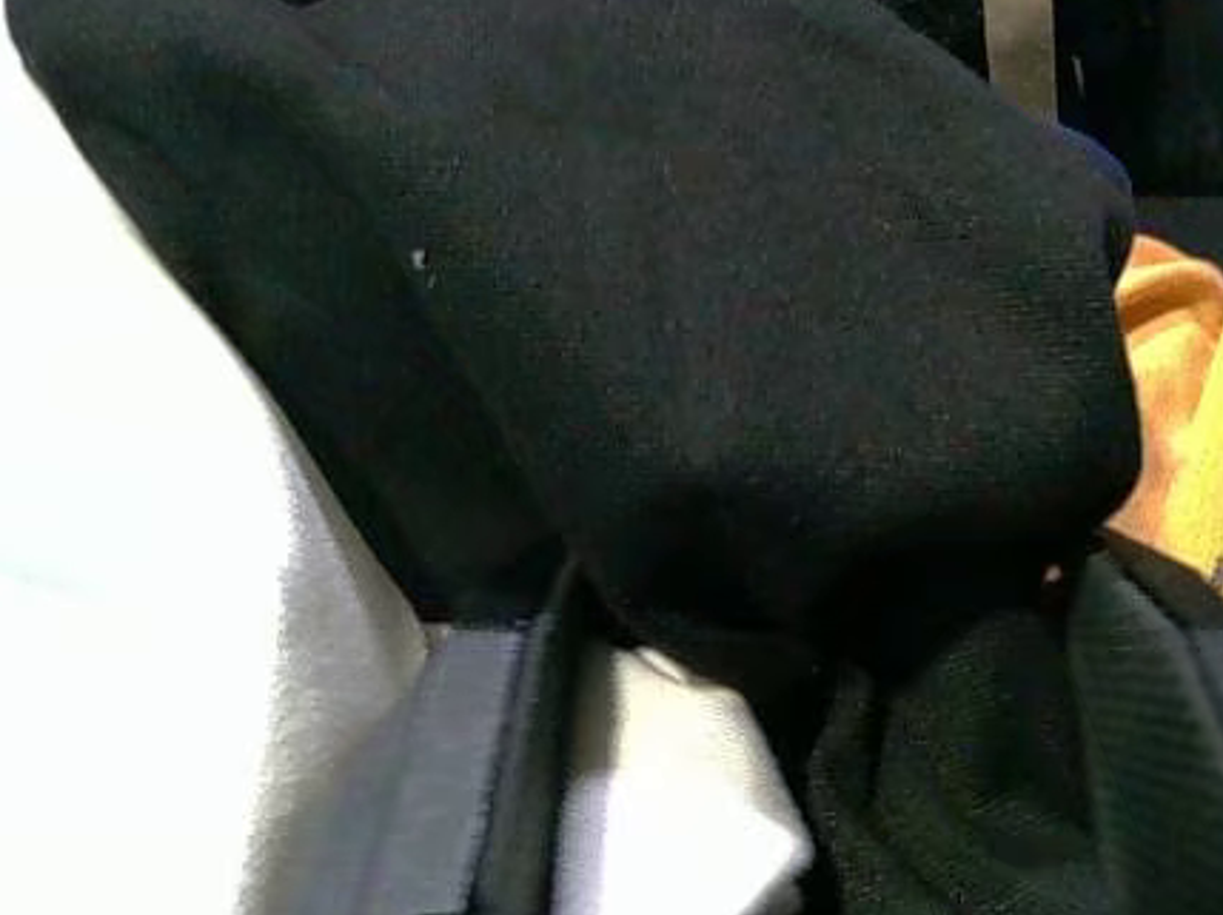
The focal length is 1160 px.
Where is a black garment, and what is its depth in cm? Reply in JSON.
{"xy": [662, 266], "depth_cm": 8.8}
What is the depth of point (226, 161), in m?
0.098
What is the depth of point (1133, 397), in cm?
9.7
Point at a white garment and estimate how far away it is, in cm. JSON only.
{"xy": [92, 625], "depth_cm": 8.2}
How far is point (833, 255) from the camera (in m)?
0.092
